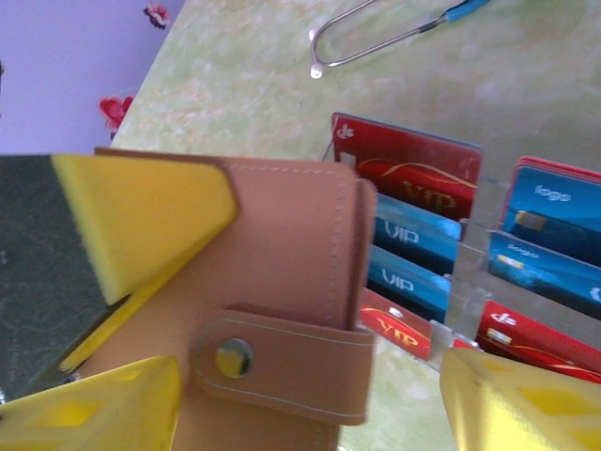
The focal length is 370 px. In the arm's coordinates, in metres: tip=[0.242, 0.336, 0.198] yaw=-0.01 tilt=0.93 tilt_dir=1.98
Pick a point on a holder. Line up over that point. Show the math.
Holder: at (282, 263)
Spot straight below the gripper: (310, 369)
Gap right in the picture: about -0.003 m
Gap up in the picture: about 0.027 m
Picture right, in the arm's axes = (cos(yaw), sin(yaw)) = (cos(-0.01), sin(-0.01)) = (1.000, -0.010)
Picture up, in the arm's axes = (-sin(yaw), cos(yaw)) = (0.010, 1.000)
Move = gap right * picture right + gap up * picture up = -0.003 * (1.000, -0.010) + 0.027 * (0.010, 1.000) = (-0.003, 0.027) m
New position = tip + move = (0.242, 0.336) + (-0.003, 0.027) = (0.239, 0.363) m
Distance to move = sqrt((-0.003)^2 + 0.027^2) = 0.027 m
Lined up to begin with (within 0.02 m)? 0.027 >= 0.02, so no
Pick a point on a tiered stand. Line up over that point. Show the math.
Tiered stand: at (460, 291)
Spot straight below the gripper: (310, 369)
Gap right in the picture: about 0.026 m
Gap up in the picture: about 0.037 m
Picture right, in the arm's axes = (cos(yaw), sin(yaw)) = (cos(-0.01), sin(-0.01)) = (1.000, -0.010)
Picture up, in the arm's axes = (-sin(yaw), cos(yaw)) = (0.010, 1.000)
Move = gap right * picture right + gap up * picture up = 0.026 * (1.000, -0.010) + 0.037 * (0.010, 1.000) = (0.026, 0.037) m
New position = tip + move = (0.242, 0.336) + (0.026, 0.037) = (0.268, 0.373) m
Distance to move = sqrt(0.026^2 + 0.037^2) = 0.045 m
Lined up to begin with (within 0.02 m)? 0.045 >= 0.02, so no
